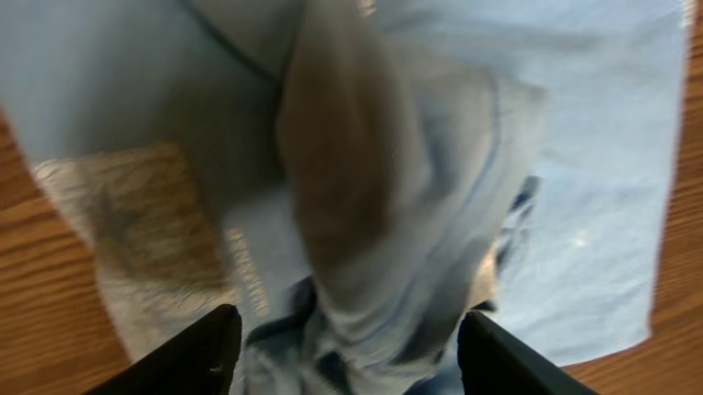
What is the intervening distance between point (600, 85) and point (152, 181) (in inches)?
5.71

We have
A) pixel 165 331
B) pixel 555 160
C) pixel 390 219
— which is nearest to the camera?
pixel 390 219

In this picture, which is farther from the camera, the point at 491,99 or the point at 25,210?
the point at 25,210

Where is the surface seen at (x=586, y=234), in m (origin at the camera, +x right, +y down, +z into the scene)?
(0.104, 0.016, 0.158)

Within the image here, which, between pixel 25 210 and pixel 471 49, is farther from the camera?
pixel 25 210

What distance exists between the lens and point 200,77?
0.098 metres

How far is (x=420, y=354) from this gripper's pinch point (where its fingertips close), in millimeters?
27

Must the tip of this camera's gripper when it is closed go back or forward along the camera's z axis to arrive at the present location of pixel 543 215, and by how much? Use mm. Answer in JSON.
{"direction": "forward", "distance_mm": 57}

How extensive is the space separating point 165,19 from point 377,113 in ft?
0.207

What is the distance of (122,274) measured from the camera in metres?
0.105

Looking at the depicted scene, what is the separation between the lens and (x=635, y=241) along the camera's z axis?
0.162m

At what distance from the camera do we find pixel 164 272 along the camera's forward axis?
0.341ft

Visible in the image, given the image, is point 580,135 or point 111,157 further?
point 580,135

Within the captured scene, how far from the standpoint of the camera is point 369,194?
92 mm

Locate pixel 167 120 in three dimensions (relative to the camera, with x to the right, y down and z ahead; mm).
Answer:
(-50, -21, 96)

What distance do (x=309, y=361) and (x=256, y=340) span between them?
0.065ft

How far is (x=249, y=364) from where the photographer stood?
0.402 feet

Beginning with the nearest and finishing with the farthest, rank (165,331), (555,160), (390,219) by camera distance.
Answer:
(390,219), (165,331), (555,160)

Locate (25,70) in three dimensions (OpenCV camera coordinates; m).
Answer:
(-0.086, -0.034, 0.093)

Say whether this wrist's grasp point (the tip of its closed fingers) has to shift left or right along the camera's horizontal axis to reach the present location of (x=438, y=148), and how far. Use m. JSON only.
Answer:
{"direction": "right", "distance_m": 0.024}

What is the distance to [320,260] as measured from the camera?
0.098 meters

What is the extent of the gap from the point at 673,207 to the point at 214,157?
215 mm

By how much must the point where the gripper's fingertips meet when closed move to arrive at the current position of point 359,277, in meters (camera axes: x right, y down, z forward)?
(0.003, -0.013, 0.001)

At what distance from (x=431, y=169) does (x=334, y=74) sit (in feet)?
0.115

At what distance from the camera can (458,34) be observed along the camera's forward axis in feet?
0.387

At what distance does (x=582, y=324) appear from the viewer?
0.595 feet

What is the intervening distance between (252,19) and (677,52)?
0.459 ft
